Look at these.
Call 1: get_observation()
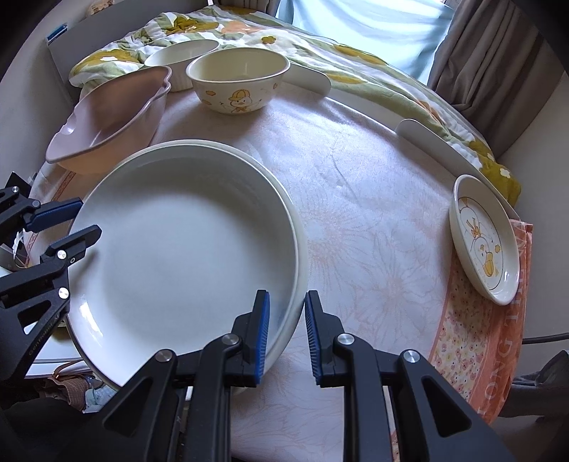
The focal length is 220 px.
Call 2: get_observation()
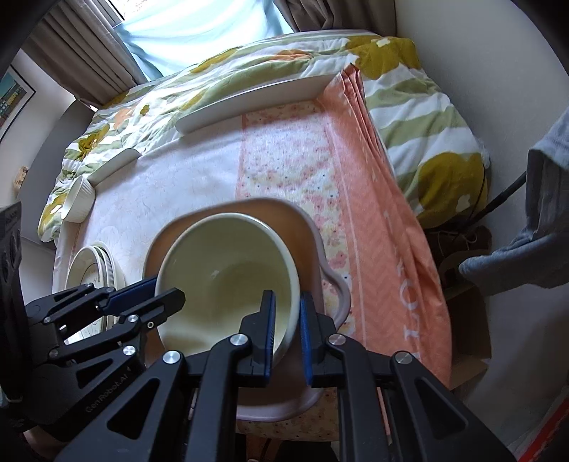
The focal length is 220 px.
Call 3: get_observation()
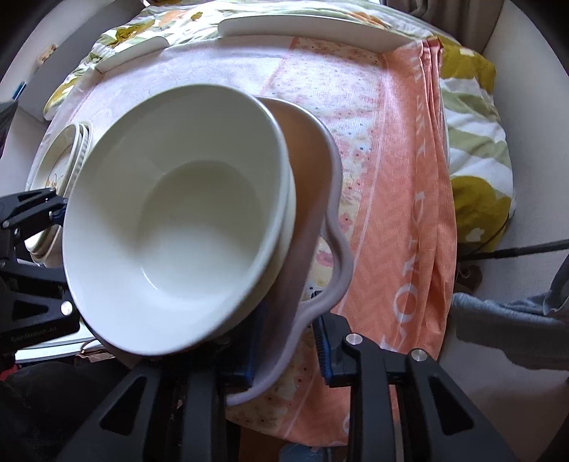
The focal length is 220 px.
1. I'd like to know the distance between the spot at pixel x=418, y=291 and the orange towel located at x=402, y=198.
around 67 millimeters
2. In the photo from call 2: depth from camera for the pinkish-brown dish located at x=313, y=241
around 128 millimeters
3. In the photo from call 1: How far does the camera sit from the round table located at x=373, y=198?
around 198 millimeters
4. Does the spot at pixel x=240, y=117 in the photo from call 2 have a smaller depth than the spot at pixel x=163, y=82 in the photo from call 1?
no
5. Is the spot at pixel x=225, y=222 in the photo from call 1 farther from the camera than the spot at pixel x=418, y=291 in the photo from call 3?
yes
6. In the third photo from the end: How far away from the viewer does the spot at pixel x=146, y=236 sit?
around 142 millimeters
